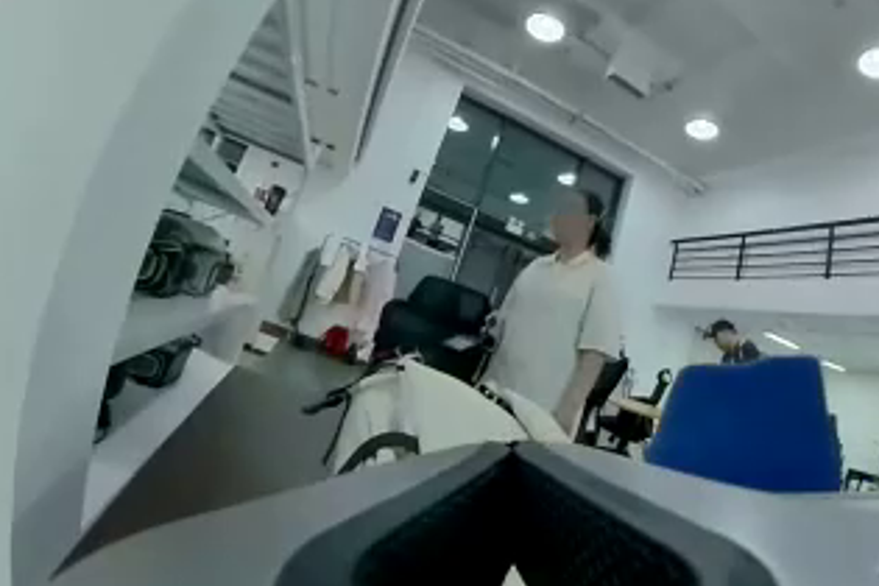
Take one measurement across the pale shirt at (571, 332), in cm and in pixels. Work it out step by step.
Real size ≈ 47.4 cm
Edges: (505, 299), (617, 356)
Size in the image = √((617 - 505)² + (356 - 299)²) = 126 px
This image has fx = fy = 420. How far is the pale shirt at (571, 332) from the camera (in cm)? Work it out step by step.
Depth = focal length × real size / size in the image = 420 × 47.4 / 126 = 158.0 cm
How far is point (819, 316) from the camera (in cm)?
474.1
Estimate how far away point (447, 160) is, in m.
6.428
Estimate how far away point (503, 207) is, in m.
6.696
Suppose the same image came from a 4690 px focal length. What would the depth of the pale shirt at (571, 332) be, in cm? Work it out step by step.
Depth = focal length × real size / size in the image = 4690 × 47.4 / 126 = 1764.3 cm
